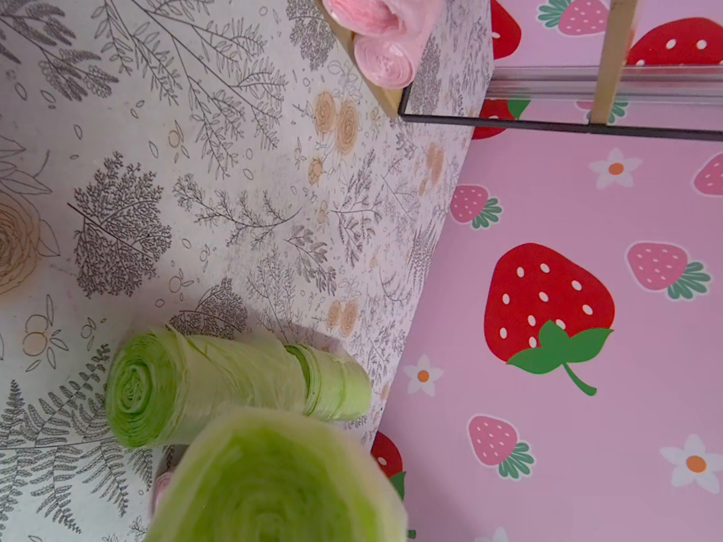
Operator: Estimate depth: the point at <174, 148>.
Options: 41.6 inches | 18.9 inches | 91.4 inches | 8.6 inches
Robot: 8.6 inches
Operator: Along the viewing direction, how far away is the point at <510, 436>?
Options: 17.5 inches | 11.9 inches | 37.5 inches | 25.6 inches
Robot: 25.6 inches
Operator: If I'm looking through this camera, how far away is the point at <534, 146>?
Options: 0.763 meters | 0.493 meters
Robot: 0.763 meters
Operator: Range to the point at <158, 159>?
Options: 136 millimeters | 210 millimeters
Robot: 210 millimeters
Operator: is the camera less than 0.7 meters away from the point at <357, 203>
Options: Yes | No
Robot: Yes
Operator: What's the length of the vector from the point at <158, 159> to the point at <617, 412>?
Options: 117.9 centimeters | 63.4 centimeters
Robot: 63.4 centimeters
